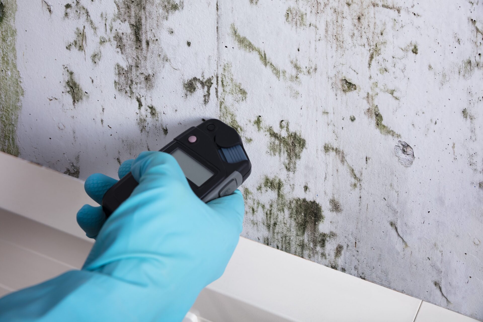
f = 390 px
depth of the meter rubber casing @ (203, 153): 10.5 in
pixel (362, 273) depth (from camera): 11.4 in
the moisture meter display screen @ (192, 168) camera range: 10.4 in
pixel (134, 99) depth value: 11.9 in
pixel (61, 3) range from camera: 11.8 in
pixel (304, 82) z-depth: 10.8 in
